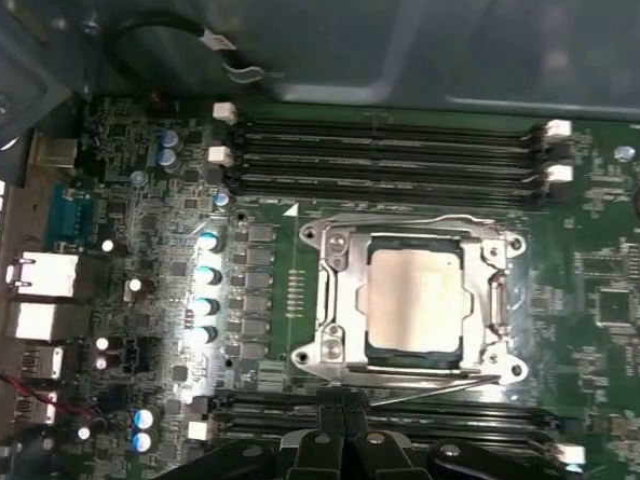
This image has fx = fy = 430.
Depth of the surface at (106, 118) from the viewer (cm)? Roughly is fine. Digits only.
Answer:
21
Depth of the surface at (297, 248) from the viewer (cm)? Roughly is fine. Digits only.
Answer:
20
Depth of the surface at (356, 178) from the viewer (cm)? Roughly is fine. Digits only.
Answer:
20
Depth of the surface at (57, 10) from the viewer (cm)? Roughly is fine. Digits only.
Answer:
14
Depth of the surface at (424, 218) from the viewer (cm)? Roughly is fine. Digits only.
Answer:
20
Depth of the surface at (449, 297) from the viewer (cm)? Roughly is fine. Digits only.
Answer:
19
